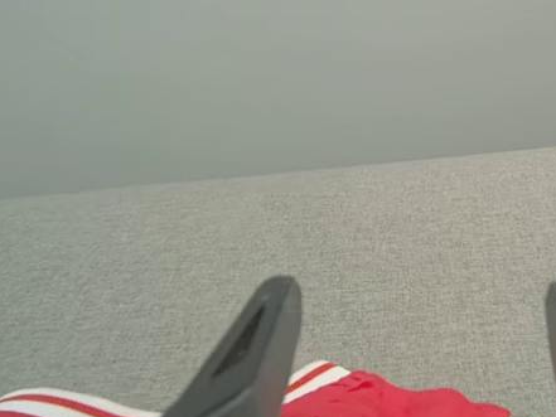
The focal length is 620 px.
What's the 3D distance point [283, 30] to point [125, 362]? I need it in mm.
397 mm
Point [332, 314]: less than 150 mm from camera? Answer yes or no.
No
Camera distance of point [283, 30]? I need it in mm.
594 mm
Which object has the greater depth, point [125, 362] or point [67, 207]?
Point [67, 207]
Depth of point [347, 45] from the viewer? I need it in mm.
586 mm
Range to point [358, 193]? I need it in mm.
384 mm
